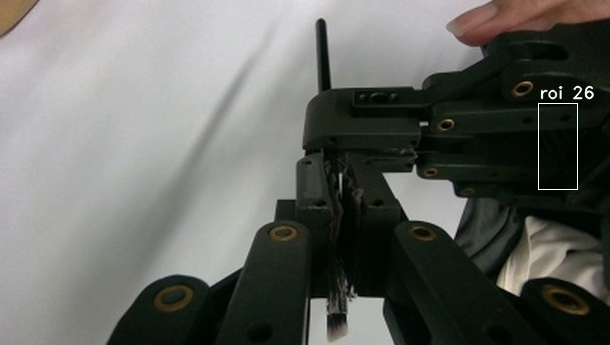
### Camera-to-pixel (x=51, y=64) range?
That's 0.191 m.

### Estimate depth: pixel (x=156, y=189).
I'd estimate 0.201 m.

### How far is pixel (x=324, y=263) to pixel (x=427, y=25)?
Roughly 0.275 m in a straight line.

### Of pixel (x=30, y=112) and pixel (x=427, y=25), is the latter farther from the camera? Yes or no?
Yes

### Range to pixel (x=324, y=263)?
Roughly 0.076 m.

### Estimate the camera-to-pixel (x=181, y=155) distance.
It's 0.208 m away.

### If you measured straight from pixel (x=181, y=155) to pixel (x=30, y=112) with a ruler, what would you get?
Roughly 0.085 m in a straight line.

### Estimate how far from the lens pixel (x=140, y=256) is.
Its depth is about 0.193 m.

